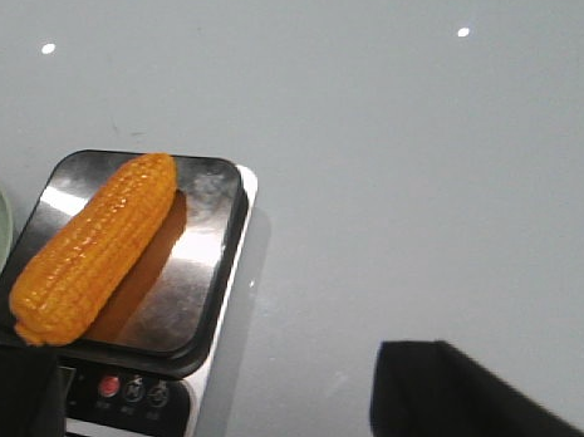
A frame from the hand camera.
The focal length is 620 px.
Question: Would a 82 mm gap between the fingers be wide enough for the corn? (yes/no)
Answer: yes

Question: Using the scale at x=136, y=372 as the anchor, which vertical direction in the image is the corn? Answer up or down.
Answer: up

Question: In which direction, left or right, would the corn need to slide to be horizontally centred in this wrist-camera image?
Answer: right

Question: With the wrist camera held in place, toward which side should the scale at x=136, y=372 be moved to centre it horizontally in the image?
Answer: right

